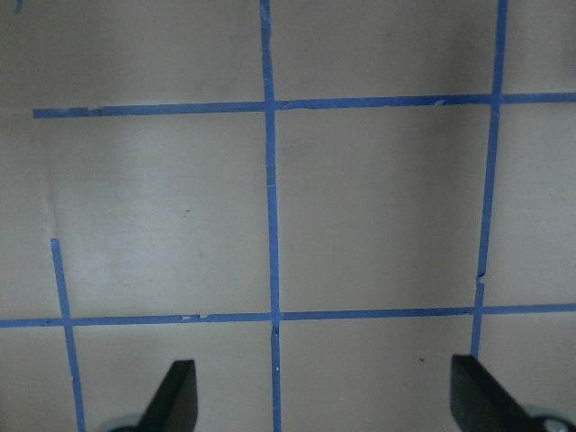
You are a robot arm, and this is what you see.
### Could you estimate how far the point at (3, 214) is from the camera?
Looks like 0.463 meters.

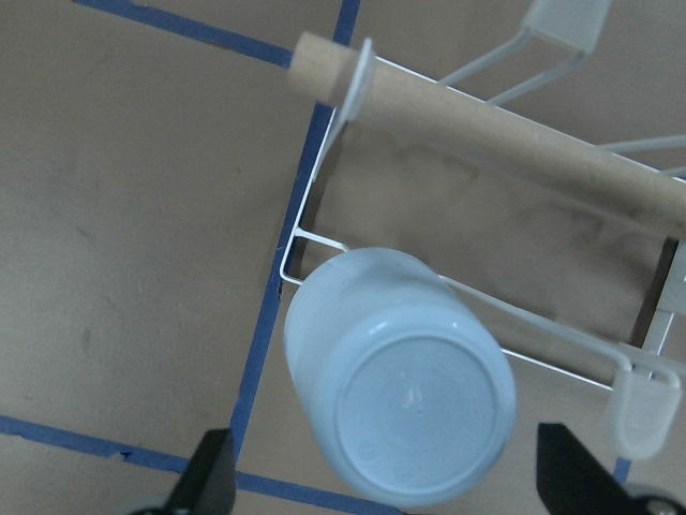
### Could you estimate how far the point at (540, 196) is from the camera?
Looks like 0.294 meters.

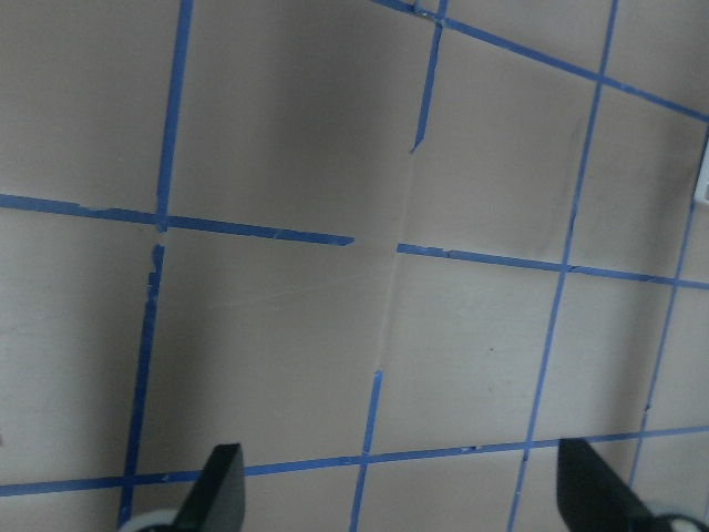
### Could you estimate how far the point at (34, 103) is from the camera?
Looks like 0.390 meters.

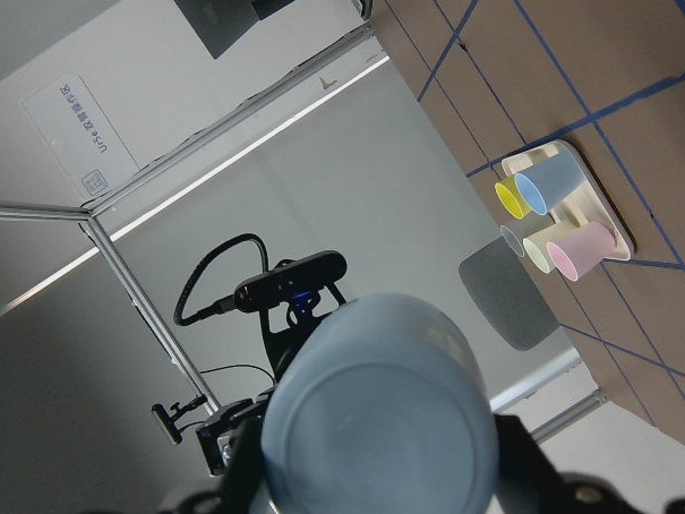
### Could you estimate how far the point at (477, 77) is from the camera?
Looks like 0.947 meters.

